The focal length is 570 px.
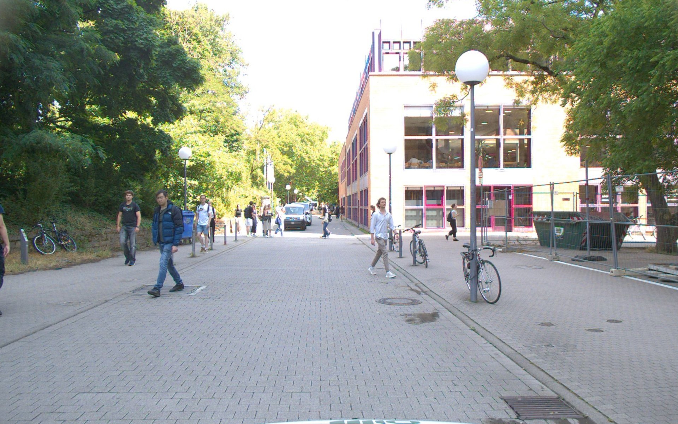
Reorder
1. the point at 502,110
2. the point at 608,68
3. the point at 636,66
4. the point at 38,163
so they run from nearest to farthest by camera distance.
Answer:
the point at 636,66
the point at 608,68
the point at 38,163
the point at 502,110

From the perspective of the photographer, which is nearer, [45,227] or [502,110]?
[45,227]

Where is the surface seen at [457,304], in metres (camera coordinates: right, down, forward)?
(1.86, 1.51, 9.37)

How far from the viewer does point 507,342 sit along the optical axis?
665 centimetres

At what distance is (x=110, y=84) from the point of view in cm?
1832

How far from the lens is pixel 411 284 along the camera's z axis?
1227 centimetres

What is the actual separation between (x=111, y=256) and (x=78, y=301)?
8747 mm

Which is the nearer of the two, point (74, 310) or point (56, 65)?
point (74, 310)

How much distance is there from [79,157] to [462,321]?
1169 cm

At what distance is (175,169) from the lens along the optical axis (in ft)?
107

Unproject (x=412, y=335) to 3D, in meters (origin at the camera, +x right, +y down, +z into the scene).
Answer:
(0.85, 1.52, 7.14)

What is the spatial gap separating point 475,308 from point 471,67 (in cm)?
369

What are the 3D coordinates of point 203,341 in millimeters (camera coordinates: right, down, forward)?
(-1667, 1488, 6718)

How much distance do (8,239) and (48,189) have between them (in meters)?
9.22

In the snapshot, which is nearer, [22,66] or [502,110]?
[22,66]

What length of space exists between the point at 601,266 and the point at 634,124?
10.5 feet

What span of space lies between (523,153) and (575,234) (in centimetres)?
2281

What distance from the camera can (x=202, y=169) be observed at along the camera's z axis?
3700 cm

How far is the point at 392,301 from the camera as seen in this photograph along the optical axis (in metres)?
9.82

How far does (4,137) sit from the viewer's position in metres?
15.3

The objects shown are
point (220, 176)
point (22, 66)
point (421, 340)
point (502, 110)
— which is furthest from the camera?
point (502, 110)

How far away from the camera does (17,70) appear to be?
13781 mm

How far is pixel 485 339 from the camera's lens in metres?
6.99
